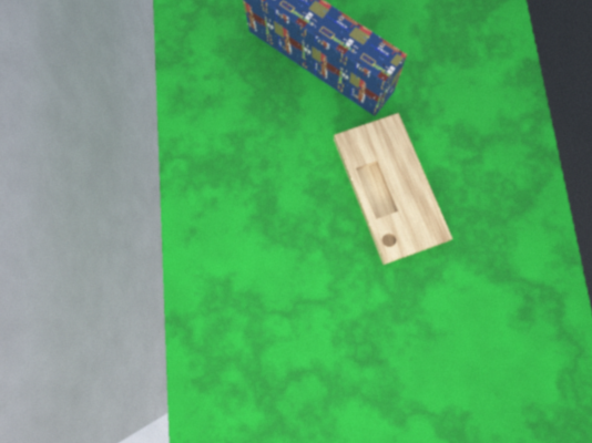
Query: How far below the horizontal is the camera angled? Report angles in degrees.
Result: 76
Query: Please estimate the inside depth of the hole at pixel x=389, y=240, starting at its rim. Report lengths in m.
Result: 0.012
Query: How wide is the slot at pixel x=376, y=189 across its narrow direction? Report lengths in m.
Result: 0.030
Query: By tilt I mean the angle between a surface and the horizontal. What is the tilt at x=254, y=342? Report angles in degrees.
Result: 0
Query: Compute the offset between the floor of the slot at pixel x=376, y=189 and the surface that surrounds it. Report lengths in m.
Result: 0.013
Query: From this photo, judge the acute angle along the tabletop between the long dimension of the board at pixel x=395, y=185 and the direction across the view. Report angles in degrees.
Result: 71
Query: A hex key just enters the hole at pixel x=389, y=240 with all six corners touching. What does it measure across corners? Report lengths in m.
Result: 0.017
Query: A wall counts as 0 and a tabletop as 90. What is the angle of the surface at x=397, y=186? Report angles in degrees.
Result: 90
